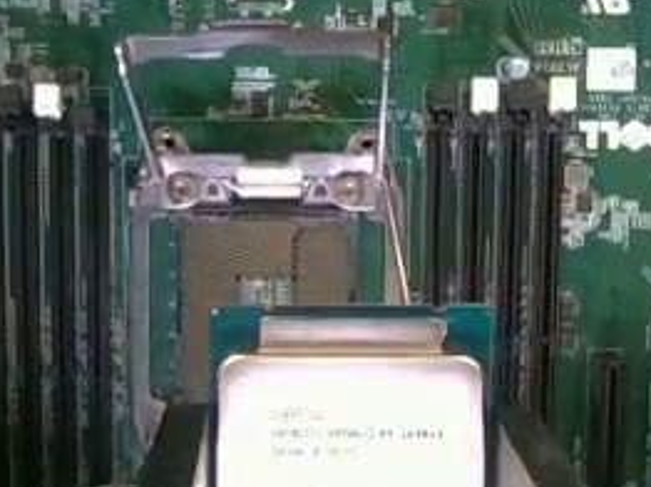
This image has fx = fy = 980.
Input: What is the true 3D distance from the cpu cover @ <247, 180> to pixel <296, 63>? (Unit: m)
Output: As the crow flies, the cpu cover @ <247, 180> to pixel <296, 63> is 0.035 m.
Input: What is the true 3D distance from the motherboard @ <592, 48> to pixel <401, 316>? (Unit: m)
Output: As the crow flies, the motherboard @ <592, 48> to pixel <401, 316> is 0.144 m.
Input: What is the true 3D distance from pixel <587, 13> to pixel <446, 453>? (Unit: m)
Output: As the crow flies, pixel <587, 13> to pixel <446, 453> is 0.160 m.
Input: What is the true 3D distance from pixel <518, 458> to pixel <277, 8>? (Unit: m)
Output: As the crow flies, pixel <518, 458> to pixel <277, 8> is 0.164 m.
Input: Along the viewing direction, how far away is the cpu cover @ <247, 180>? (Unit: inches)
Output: The depth of the cpu cover @ <247, 180> is 10.4 in.
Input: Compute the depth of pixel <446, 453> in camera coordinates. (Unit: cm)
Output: The distance from the camera to pixel <446, 453> is 14.6 cm.
